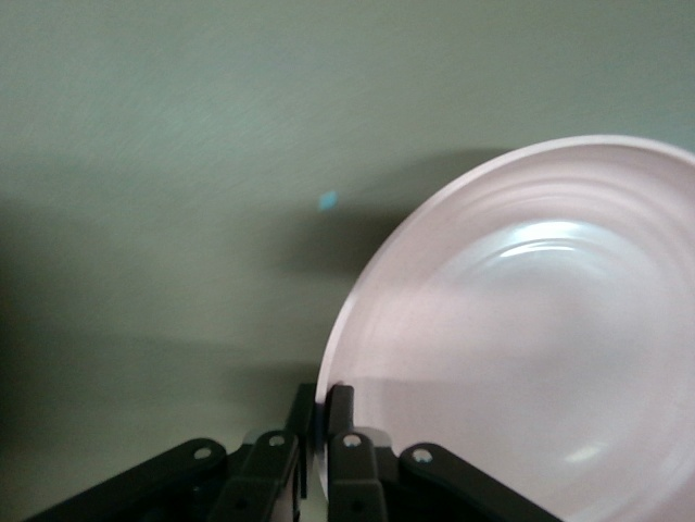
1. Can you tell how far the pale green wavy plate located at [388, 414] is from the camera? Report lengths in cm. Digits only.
Not in the image
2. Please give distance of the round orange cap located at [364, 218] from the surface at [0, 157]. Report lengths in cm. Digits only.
Not in view
3. What is the distance between the camera and the pink plate located at [521, 348]? Report lengths in cm. Digits only.
18.5
